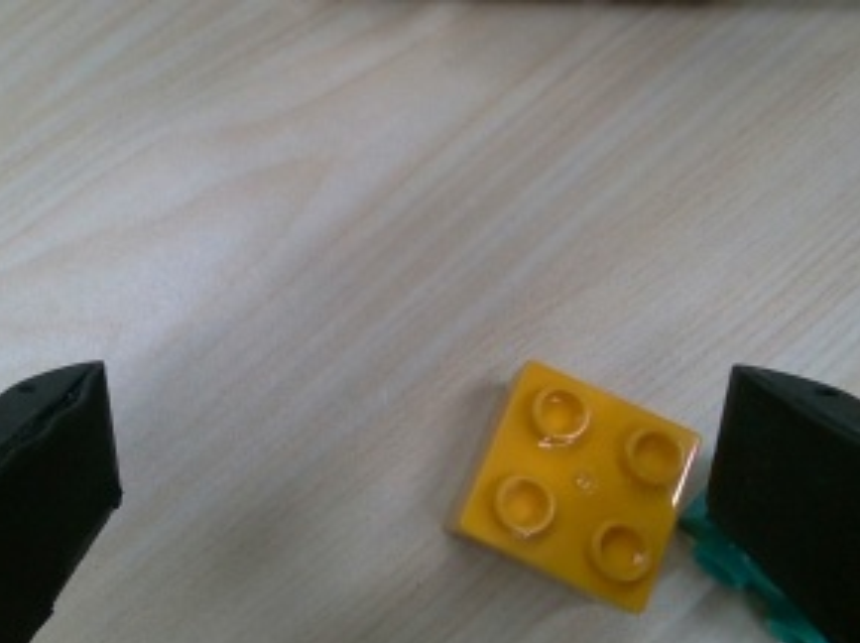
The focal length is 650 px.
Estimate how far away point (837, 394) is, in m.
0.080
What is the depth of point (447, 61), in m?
0.151
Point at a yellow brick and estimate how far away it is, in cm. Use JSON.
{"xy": [569, 498], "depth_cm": 10.4}
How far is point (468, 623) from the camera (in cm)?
11.8
